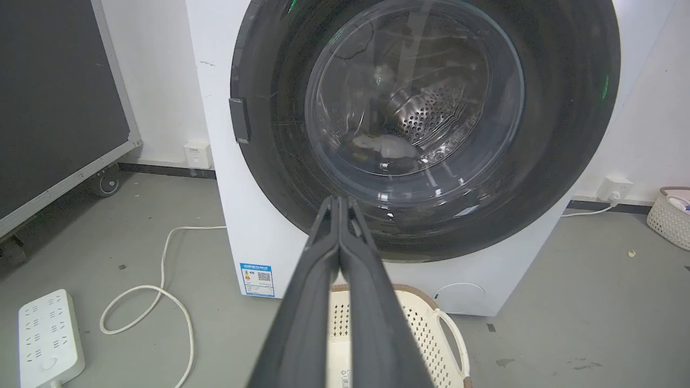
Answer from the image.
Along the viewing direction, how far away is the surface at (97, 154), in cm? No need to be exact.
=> Looks like 86 centimetres.
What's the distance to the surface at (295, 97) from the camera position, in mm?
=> It's about 377 millimetres away.
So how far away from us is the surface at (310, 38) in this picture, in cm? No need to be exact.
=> It's 33 centimetres away.
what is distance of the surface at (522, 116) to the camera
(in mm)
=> 356 millimetres from the camera.
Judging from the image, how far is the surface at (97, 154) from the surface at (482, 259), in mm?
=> It comes to 1187 millimetres.
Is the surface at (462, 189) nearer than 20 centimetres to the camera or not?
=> No
